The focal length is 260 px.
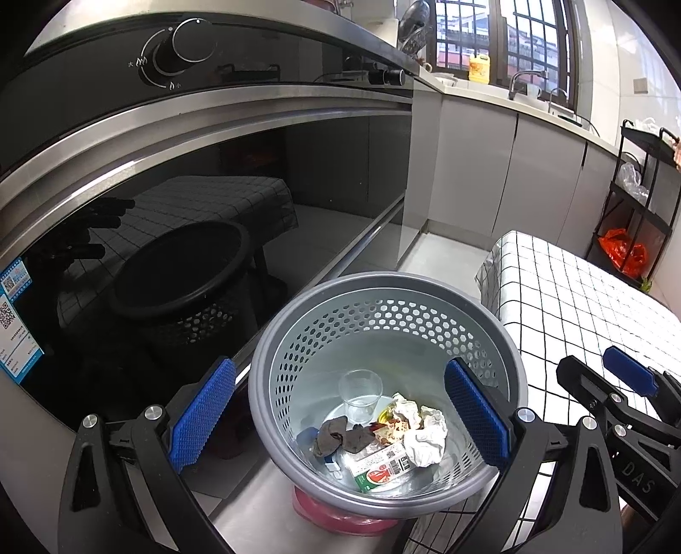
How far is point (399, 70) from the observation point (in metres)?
0.380

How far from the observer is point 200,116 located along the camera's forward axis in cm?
16.6

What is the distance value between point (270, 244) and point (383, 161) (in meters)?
0.367

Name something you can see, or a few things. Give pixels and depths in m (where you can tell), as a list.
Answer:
- grey perforated trash basket (281,341): 0.262 m
- dark rag (341,439): 0.337 m
- clear plastic cup (360,394)

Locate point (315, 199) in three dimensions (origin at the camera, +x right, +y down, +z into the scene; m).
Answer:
(-0.037, -0.126, 0.367)

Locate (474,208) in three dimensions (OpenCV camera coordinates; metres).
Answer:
(0.658, -0.380, 1.124)

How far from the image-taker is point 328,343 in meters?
0.346

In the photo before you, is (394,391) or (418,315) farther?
(394,391)

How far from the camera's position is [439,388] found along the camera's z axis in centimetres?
35.6

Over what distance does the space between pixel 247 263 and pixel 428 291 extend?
22.1 centimetres

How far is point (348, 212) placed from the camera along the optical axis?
0.473 meters

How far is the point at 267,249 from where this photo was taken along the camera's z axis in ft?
1.036

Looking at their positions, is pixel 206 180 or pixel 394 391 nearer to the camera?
pixel 206 180

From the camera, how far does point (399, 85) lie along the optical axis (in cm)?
40.3

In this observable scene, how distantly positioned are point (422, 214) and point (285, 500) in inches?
46.42

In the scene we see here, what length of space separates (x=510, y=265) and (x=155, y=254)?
0.498m

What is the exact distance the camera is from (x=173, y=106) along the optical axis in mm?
134

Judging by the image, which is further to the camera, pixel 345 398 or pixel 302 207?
pixel 345 398
